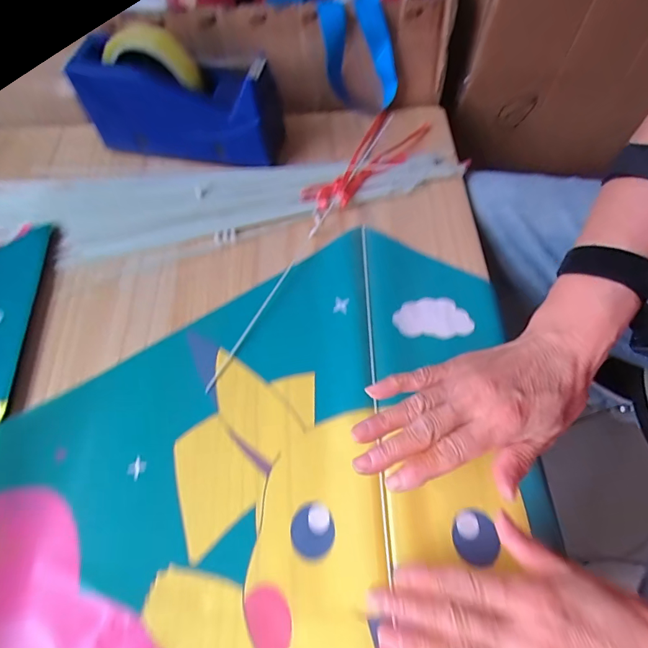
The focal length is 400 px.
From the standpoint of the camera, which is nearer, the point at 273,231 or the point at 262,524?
the point at 262,524

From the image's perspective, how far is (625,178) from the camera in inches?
10.60

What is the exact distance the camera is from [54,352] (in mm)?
391

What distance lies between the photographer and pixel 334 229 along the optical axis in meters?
0.415

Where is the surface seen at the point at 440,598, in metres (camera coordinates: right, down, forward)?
(0.071, 0.168, 0.246)

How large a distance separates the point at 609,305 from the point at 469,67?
1.255 ft

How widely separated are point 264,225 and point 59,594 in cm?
34.7

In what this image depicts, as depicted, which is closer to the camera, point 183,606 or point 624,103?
point 183,606

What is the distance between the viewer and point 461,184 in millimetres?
441

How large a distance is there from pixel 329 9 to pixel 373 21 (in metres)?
0.052

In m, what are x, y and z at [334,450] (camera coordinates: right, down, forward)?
(0.008, 0.101, 0.322)

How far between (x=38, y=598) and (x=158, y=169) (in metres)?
0.404

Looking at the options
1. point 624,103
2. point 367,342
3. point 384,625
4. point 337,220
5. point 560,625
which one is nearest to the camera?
point 560,625

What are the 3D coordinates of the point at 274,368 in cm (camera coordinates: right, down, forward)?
(-4.4, 3.9, 35.3)

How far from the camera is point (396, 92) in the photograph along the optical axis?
1.577ft

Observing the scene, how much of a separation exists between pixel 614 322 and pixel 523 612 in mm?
185

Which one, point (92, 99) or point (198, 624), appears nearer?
point (198, 624)

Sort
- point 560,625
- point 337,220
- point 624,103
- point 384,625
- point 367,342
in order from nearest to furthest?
1. point 560,625
2. point 384,625
3. point 367,342
4. point 337,220
5. point 624,103

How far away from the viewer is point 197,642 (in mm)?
271

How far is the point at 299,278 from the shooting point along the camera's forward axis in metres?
0.379

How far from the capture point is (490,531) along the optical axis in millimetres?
294

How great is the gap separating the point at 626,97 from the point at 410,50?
30.2 centimetres

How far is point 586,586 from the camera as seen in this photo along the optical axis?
0.233 metres
